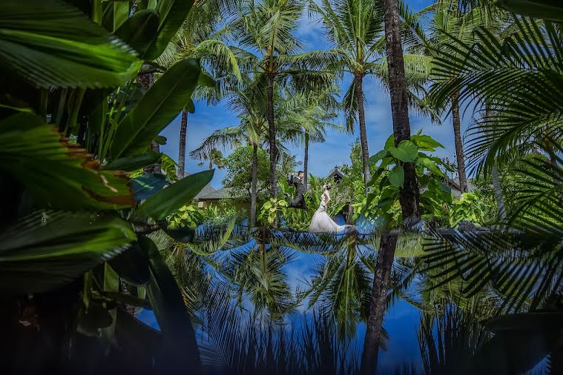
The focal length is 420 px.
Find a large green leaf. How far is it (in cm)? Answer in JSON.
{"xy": [171, 313], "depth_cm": 181.8}
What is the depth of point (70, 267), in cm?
169.9
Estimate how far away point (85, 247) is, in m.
1.70
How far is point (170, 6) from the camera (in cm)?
234.5
